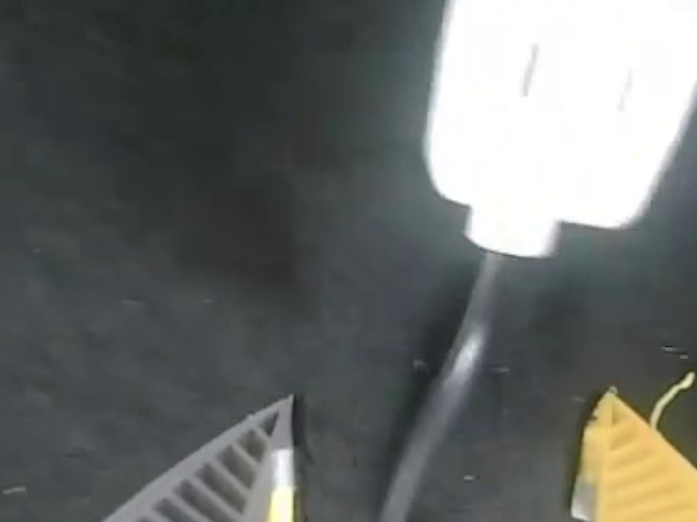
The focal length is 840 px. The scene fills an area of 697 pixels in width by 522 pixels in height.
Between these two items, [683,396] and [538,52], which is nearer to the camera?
[538,52]

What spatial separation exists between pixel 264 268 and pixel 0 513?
6.5cm

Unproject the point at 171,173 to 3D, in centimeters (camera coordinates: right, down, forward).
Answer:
(-2.6, -1.3, 12.6)

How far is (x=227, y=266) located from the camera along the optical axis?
131 mm

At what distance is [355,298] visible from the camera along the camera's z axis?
0.435 feet

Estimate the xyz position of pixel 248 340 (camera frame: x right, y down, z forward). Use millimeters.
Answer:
(-16, 13, 135)

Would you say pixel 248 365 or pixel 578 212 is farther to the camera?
pixel 248 365

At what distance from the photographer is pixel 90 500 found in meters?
0.146

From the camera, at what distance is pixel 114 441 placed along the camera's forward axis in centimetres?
14.2

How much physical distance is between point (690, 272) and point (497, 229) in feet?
0.123

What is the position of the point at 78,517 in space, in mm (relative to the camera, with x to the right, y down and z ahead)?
(-46, 44, 147)

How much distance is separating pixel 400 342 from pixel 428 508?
0.033 metres

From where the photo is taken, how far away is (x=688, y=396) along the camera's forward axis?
5.46 inches

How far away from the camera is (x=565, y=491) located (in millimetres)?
146

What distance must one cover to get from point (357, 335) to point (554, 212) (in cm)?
3.9

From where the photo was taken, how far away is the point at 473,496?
0.146 metres

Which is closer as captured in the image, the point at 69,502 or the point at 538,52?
the point at 538,52

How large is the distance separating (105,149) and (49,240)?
0.055 feet

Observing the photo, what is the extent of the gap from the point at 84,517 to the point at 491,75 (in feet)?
0.332

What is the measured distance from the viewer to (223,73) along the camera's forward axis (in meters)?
0.121

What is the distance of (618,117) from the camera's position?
10.6cm
